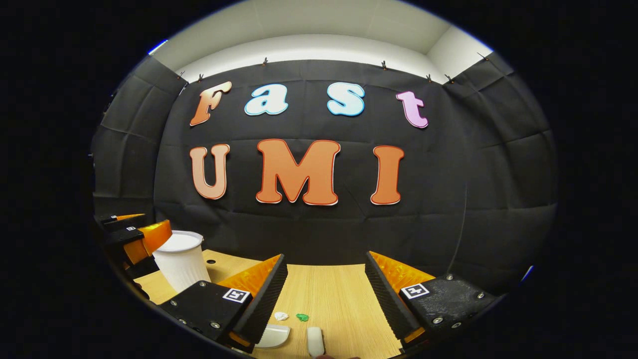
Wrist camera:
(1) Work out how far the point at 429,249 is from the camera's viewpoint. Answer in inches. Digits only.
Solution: 26.4
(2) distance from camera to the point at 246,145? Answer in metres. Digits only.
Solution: 0.678
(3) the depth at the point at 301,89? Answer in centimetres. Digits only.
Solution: 69.7
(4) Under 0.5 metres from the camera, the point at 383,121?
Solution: no
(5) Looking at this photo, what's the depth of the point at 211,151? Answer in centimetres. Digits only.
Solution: 66.9
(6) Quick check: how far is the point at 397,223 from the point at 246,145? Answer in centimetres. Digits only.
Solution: 84.2
